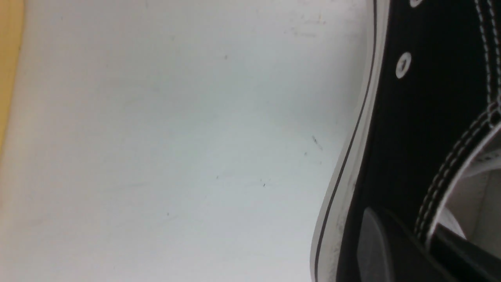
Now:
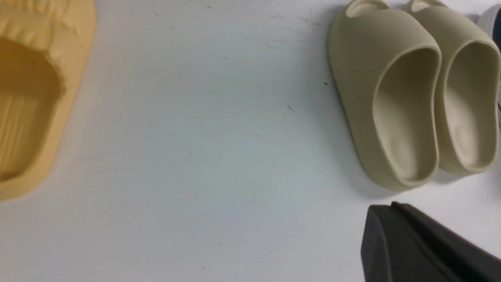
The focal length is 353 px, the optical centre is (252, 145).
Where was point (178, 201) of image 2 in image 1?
[147, 270]
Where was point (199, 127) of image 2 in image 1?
[181, 168]
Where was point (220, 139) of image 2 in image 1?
[208, 184]
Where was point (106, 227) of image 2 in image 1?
out of view
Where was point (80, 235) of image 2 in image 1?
out of view
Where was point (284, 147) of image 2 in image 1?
[298, 194]
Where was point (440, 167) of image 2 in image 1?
out of view
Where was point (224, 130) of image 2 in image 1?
[215, 172]
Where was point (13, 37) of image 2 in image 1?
out of view
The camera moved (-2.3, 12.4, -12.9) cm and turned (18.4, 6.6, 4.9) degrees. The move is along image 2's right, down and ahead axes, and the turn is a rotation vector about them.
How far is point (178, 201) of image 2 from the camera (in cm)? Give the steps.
Match in image 1: (147, 270)
Lens distortion: small
Without the rotation = (147, 270) rotated by (-18.4, -6.6, -4.9) degrees = (93, 444)
Parallax in y = 444 - 201 = 243 px
Pixels from centre = 444 - 145 = 299 px
Depth = (focal length · move down - pixels from centre · move ahead) / parallax = (353 · 12.4 - 299 · (-12.9)) / 243 = (4377.2 - (-3857.1)) / 243 = 8234.3 / 243 = 33.9 cm
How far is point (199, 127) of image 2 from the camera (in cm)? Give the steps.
Match in image 1: (181, 168)
Lens distortion: small
Without the rotation = (181, 168) rotated by (-18.4, -6.6, -4.9) degrees = (137, 300)
Parallax in y = 300 - 127 = 173 px
Pixels from centre = 300 - 145 = 155 px
Depth = (focal length · move down - pixels from centre · move ahead) / parallax = (353 · 12.4 - 155 · (-12.9)) / 173 = (4377.2 - (-1999.5)) / 173 = 6376.7 / 173 = 36.9 cm
